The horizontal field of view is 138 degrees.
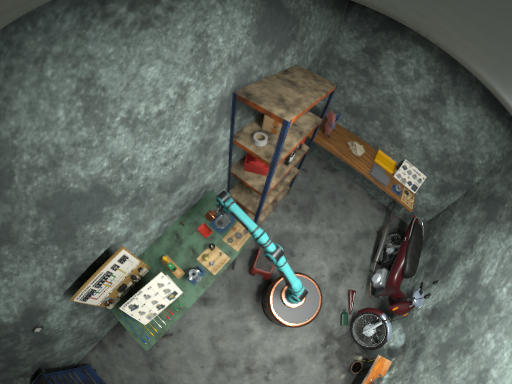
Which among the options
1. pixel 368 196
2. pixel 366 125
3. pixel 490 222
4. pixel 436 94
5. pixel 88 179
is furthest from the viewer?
pixel 368 196

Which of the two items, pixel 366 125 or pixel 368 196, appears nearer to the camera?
pixel 366 125

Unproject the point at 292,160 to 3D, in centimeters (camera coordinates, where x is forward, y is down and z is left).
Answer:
(220.6, -33.4, -38.7)

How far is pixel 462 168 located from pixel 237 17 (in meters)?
3.175

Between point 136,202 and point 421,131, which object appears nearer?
point 136,202

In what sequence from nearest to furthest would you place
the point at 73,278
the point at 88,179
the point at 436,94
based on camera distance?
the point at 88,179, the point at 73,278, the point at 436,94

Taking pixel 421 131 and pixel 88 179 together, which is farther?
pixel 421 131

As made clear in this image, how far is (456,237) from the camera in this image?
5.960 feet

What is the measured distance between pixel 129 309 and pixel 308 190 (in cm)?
281.2

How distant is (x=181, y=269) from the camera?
5.050ft

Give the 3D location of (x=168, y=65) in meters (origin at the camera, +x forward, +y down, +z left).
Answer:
(0.788, -0.575, 0.398)

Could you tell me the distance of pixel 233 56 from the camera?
1.083 metres

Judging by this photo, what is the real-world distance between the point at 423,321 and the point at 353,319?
88.9cm

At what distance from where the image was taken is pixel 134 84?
0.711m

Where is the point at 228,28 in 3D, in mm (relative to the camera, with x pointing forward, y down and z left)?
(891, -874, 147)

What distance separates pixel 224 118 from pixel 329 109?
2.086m

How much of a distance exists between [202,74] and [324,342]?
2889 mm

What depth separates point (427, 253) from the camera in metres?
2.293

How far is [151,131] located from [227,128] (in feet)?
2.304

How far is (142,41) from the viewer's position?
1.968 ft

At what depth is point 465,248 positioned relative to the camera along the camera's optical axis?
5.062ft

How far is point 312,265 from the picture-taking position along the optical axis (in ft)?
8.431

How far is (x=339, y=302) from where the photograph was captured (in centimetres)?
232.3
